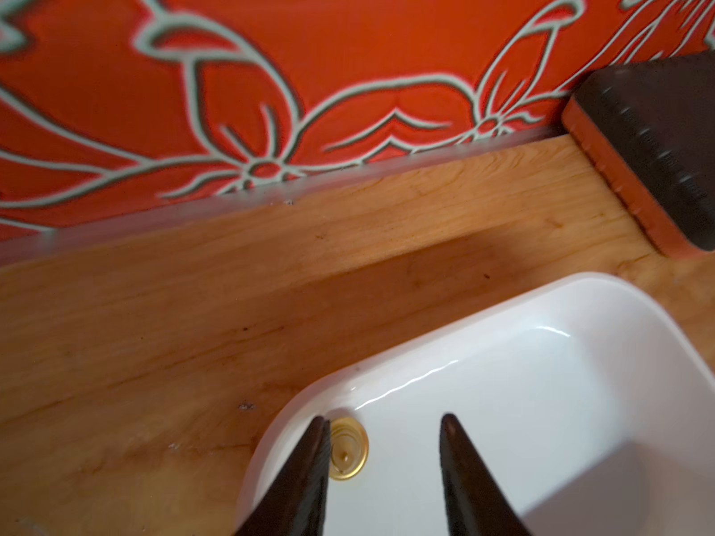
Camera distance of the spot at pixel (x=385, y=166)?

The camera is 290 mm from the spot at pixel (x=385, y=166).

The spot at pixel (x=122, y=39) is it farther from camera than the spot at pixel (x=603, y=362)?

no

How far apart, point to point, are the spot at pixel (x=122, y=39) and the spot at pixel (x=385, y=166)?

Around 197 mm, point to point.

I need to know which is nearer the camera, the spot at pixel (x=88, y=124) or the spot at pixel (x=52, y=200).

That would be the spot at pixel (x=88, y=124).

